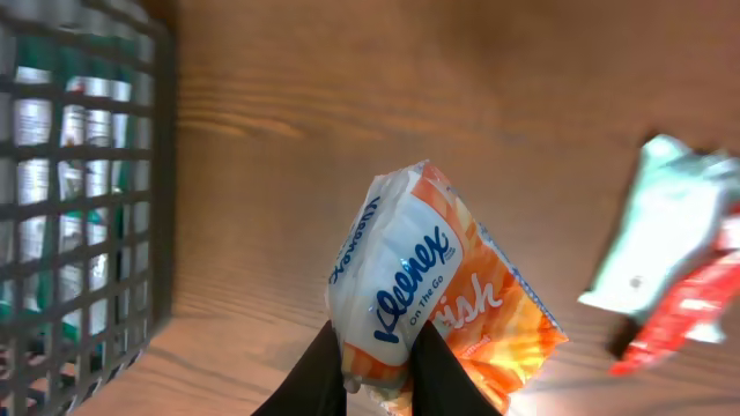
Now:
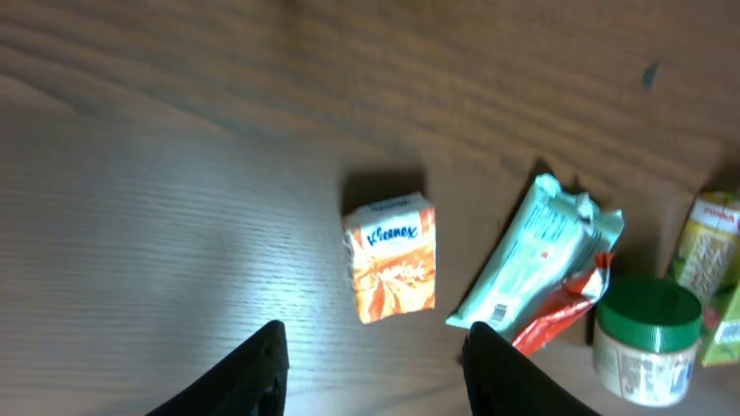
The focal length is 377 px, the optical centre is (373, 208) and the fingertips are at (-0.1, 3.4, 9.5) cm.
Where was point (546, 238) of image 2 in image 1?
[674, 201]
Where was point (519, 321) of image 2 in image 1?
[659, 293]
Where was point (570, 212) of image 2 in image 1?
[696, 172]
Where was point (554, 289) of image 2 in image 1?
[696, 251]
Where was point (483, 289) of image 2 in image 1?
[614, 260]
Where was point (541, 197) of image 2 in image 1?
[656, 161]
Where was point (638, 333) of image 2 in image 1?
out of view
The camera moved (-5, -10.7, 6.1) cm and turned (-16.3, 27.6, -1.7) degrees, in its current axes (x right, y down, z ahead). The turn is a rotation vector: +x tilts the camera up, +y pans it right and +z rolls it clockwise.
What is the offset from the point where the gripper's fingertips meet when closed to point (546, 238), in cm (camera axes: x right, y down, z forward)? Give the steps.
In image 1: (674, 201)
Lens distortion: small
With the camera's turn undone = (674, 201) rotated by (16.3, -27.6, 1.7) degrees = (453, 107)
Parallax in y = 107 - 238 = -131 px
Pixels from centre = 107 - 208 = -101 px
Depth = (focal length * move down - pixels from centre * move ahead) / parallax = (377 * (-10.7) - (-101) * 6.1) / (-131) = (-4033.9 - (-616.1)) / (-131) = -3417.8 / (-131) = 26.1 cm
Right of the camera = (x - centre x) * depth / focal length = (546 - 373) * 26.1 / 377 = 12.0 cm
Down from the camera = (y - centre y) * depth / focal length = (238 - 208) * 26.1 / 377 = 2.1 cm
Offset = (right, down, depth) - fingertips = (12.0, 2.1, 26.1) - (-0.1, 3.4, 9.5) = (12.1, -1.3, 16.6) cm
If I closed now, would that point be between the fingertips? no
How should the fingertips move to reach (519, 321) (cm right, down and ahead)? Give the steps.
In image 1: (659, 293)
Lens distortion: small
With the camera's turn undone = (659, 293) rotated by (16.3, -27.6, 1.7) degrees = (433, 181)
Parallax in y = 181 - 321 = -140 px
Pixels from centre = 181 - 208 = -27 px
Depth = (focal length * move down - pixels from centre * move ahead) / parallax = (377 * (-10.7) - (-27) * 6.1) / (-140) = (-4033.9 - (-164.7)) / (-140) = -3869.2 / (-140) = 27.6 cm
Right of the camera = (x - centre x) * depth / focal length = (519 - 373) * 27.6 / 377 = 10.7 cm
Down from the camera = (y - centre y) * depth / focal length = (321 - 208) * 27.6 / 377 = 8.3 cm
Offset = (right, down, depth) - fingertips = (10.7, 8.3, 27.6) - (-0.1, 3.4, 9.5) = (10.8, 4.9, 18.1) cm
If I closed now, would that point be between the fingertips? no
